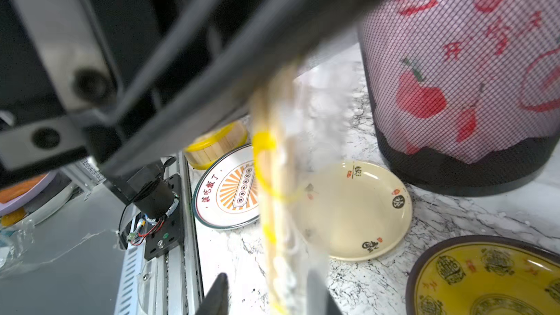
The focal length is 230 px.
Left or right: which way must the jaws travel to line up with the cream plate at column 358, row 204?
Right.

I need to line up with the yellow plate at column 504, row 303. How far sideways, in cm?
Right by 20.5 centimeters.

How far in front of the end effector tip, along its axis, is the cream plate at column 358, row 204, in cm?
19.9 centimeters.

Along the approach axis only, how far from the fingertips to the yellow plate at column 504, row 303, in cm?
6.4 centimeters.

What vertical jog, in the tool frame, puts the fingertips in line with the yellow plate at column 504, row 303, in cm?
Down by 10.9 centimeters.

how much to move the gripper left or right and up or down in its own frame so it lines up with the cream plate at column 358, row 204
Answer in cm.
Right by 12.7 centimeters / down by 11.5 centimeters.

